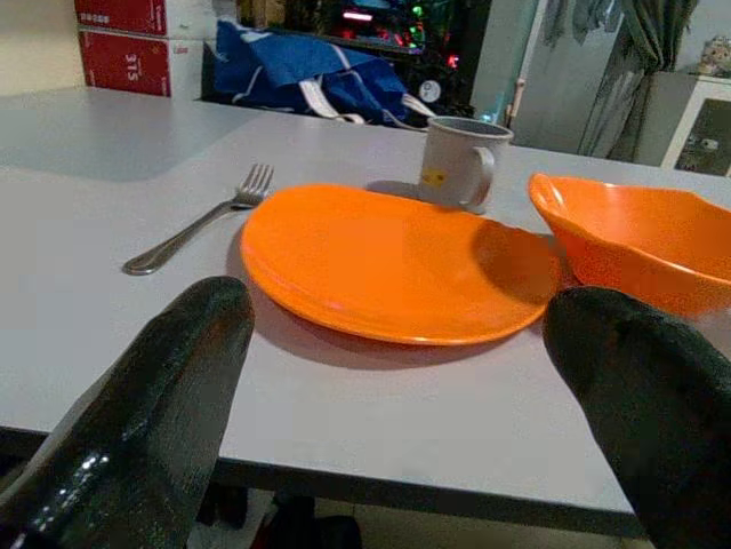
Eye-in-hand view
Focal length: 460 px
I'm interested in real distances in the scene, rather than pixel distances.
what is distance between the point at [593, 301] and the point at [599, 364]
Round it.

1 cm

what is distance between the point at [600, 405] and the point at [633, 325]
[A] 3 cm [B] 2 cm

[B] 2 cm

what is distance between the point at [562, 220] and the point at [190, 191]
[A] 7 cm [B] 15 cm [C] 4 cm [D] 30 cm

[D] 30 cm

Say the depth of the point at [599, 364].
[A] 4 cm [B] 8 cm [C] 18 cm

[B] 8 cm

